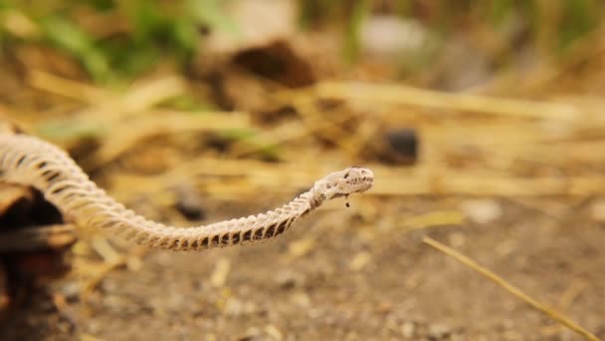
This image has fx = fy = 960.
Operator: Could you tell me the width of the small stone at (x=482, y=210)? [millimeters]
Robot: 8 millimeters
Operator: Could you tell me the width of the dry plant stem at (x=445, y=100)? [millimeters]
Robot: 6 millimeters
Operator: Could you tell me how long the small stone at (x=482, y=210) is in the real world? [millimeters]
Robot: 14 millimeters
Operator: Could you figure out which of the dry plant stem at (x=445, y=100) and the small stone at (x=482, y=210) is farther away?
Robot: The dry plant stem
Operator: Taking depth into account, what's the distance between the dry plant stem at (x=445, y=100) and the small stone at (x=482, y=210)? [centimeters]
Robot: 8.1 centimeters
